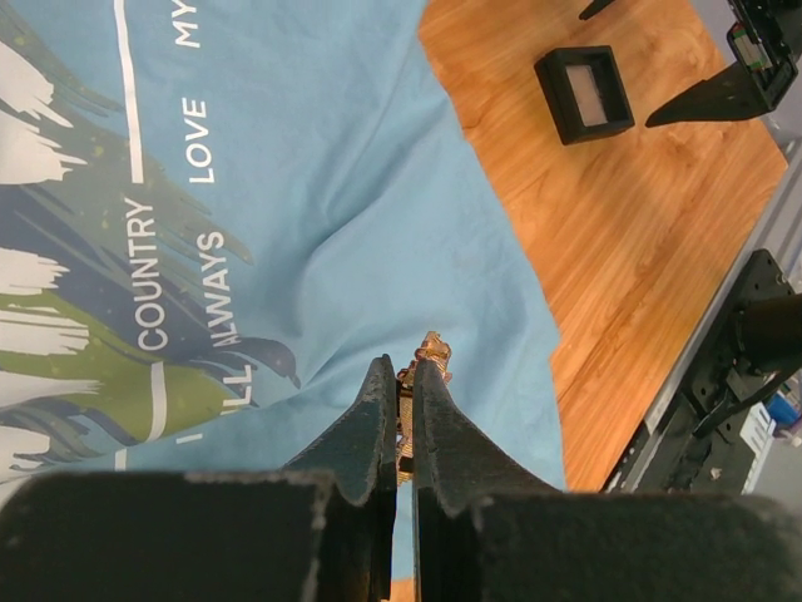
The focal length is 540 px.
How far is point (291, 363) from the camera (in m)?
0.247
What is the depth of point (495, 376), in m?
0.318
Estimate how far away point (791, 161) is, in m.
0.605
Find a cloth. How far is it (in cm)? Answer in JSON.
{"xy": [189, 220], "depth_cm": 26.5}
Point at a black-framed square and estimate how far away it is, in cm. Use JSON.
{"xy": [577, 72], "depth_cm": 43.0}
